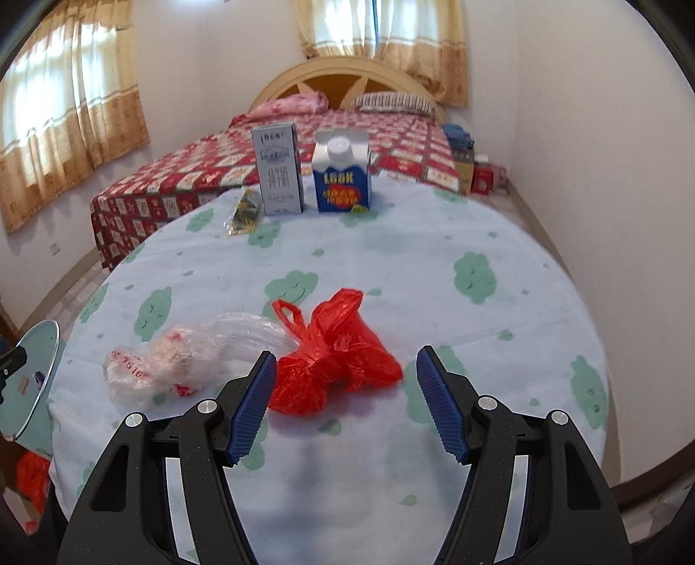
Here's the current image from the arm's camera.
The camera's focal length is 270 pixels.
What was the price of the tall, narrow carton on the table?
The photo cannot show that.

Would you say the crumpled red plastic bag at (335, 365) is behind the small packet at (243, 213), depth-wise, from the camera's view? True or false?
false

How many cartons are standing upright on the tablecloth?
Two.

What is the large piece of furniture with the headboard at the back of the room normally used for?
Sleeping and resting.

Depth estimate for the blue carton at (343, 174), please. [inches]
12.7

Camera-to-grey carton at (278, 170) range (inches)?
12.8

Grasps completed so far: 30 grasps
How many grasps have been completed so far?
30 grasps.

